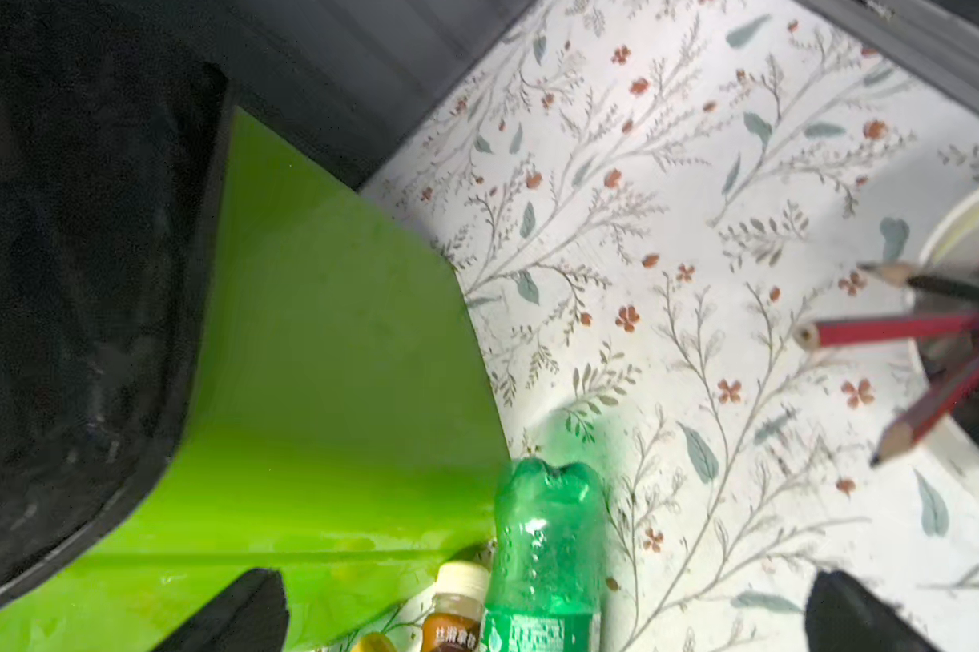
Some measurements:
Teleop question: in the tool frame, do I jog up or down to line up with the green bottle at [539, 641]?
Down
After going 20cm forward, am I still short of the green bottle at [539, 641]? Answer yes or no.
No
